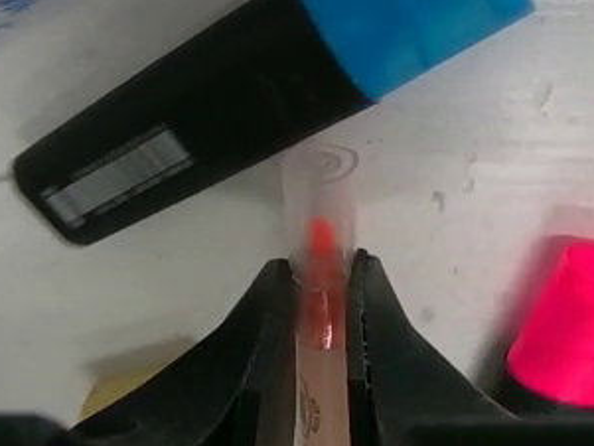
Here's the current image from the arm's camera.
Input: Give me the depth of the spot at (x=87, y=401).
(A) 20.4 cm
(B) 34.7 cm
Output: (A)
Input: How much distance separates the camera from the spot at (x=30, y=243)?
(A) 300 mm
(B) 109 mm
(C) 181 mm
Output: (C)
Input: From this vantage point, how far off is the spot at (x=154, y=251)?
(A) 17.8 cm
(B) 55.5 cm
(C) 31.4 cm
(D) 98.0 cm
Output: (A)
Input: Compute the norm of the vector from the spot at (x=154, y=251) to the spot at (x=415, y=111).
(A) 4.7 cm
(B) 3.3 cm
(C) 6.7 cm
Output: (C)
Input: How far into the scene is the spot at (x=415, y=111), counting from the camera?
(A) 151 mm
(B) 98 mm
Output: (A)
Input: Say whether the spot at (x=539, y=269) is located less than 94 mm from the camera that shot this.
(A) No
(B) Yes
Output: (A)
